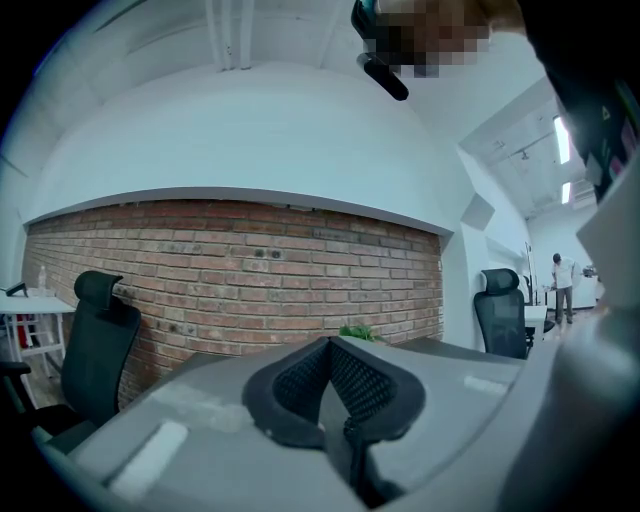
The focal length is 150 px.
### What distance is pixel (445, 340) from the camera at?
Approx. 29.4 in.

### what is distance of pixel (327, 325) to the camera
Approx. 24.6 in.

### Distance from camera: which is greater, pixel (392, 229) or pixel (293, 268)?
Pixel (392, 229).

